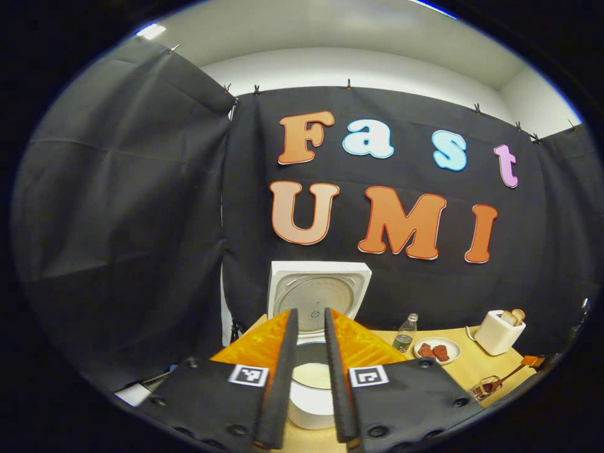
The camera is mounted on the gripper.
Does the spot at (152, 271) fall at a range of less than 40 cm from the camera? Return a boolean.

False

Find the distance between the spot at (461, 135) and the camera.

About 66.0 cm

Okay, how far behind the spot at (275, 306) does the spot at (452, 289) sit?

About 29.6 cm

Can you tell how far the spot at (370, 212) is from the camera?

About 79.8 cm

